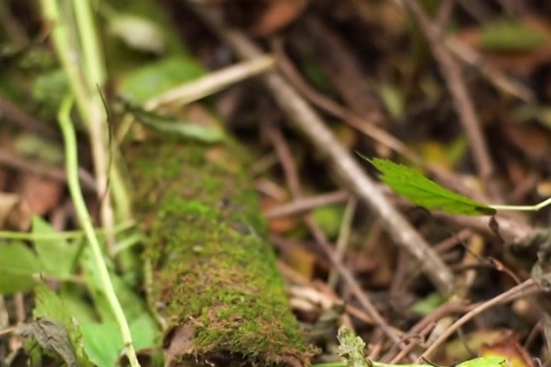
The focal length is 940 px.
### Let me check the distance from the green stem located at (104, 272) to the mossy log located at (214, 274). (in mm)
48 mm

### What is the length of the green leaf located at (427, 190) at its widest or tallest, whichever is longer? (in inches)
2.1 in

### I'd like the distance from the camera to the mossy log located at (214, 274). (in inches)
15.3 in

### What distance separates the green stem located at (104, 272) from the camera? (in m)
0.396 m

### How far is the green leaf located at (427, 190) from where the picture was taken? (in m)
0.369 m

